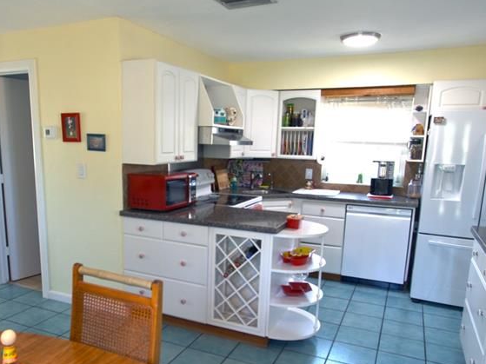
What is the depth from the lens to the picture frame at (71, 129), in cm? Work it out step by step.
Edges: (70, 112), (71, 142)
True size across the line of sight ≈ 25.3 cm
Apparent size = √((71 − 70)² + (142 − 112)²) = 30 px
Focal length ≈ 400 px
Distance = focal length × true size ÷ apparent size = 400 × 25.3 ÷ 30 = 337.3 cm
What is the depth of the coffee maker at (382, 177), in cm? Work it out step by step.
Edges: (384, 160), (381, 197)
True size across the line of sight ≈ 38.9 cm
Apparent size = √((384 − 381)² + (197 − 160)²) = 37 px
Distance = focal length × true size ÷ apparent size = 400 × 38.9 ÷ 37 = 420.5 cm
